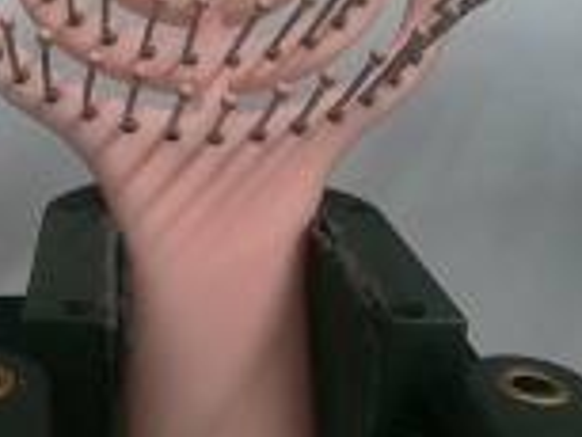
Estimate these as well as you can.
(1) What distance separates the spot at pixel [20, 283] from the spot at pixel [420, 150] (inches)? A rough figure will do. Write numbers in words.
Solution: Six inches
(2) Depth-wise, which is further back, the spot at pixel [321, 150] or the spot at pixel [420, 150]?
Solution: The spot at pixel [420, 150]
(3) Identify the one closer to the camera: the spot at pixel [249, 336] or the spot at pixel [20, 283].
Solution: The spot at pixel [249, 336]
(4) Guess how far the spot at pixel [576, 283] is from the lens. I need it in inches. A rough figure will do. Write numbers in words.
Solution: Ten inches
